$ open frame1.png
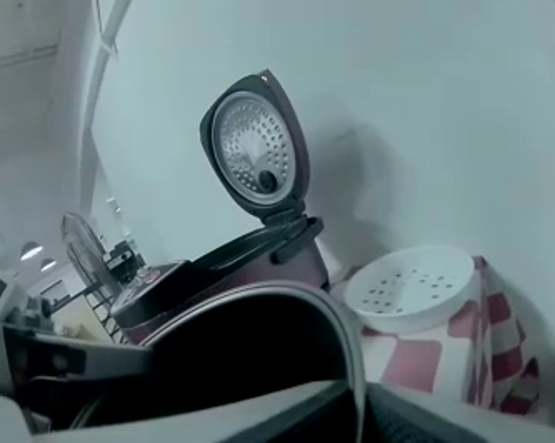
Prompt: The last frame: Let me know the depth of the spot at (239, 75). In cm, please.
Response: Approximately 66.9 cm.

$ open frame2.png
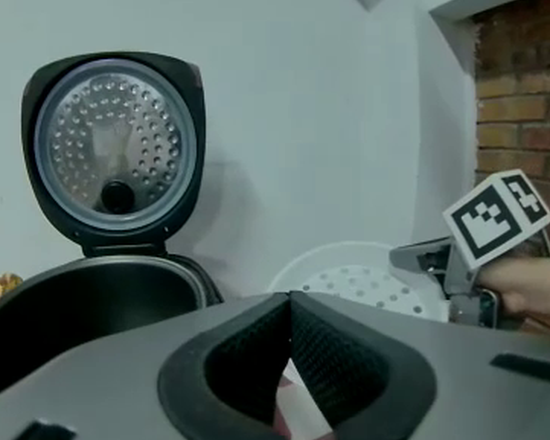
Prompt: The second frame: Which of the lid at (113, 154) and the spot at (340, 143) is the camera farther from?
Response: The spot at (340, 143).

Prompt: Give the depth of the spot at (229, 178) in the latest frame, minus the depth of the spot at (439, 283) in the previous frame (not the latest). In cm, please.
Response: 9.2 cm.

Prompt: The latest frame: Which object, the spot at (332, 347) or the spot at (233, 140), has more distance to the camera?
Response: The spot at (233, 140).

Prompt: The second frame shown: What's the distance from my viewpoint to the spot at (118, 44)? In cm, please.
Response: Approximately 31.0 cm.

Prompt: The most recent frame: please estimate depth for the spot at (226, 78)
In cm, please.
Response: Approximately 39.3 cm.

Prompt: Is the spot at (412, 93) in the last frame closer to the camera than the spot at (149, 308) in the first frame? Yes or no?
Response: No.

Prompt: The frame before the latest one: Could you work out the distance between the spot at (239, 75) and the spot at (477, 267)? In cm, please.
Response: Approximately 73.8 cm.

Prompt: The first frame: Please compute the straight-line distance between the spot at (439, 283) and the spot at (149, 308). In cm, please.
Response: Approximately 44.3 cm.

